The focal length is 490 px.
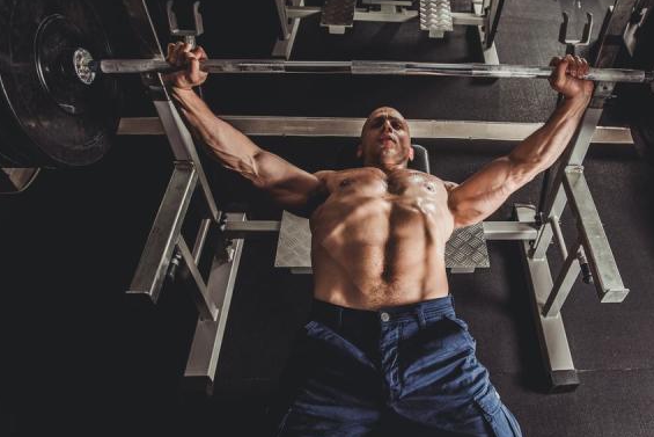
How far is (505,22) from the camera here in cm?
391

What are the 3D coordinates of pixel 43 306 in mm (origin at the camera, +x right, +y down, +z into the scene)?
(-1279, 413, 2575)

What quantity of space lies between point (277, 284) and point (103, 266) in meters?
0.88

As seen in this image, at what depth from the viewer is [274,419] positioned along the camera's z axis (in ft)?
5.16

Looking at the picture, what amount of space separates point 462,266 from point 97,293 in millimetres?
1738

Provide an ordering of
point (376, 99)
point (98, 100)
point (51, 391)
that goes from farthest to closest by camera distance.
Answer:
1. point (376, 99)
2. point (51, 391)
3. point (98, 100)

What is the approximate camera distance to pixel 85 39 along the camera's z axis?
187 cm

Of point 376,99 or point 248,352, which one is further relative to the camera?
point 376,99

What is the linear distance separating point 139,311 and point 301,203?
970 millimetres

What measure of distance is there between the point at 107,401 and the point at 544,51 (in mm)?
3567

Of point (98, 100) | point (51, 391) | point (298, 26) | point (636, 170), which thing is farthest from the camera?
point (298, 26)

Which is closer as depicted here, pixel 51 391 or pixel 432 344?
pixel 432 344

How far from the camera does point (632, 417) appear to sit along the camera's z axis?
1.87m

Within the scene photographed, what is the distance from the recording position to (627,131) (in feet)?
9.65

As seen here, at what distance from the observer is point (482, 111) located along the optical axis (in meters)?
3.21

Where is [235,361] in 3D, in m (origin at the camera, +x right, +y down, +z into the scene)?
(-0.38, 0.63, 2.27)

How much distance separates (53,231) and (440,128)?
88.3 inches

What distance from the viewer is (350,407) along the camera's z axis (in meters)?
1.52

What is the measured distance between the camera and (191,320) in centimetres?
243

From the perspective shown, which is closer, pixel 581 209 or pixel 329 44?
pixel 581 209

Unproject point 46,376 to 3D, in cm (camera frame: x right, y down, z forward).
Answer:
(-114, 67, 232)

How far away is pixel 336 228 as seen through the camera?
1.89 metres

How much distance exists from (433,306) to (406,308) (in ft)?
0.33
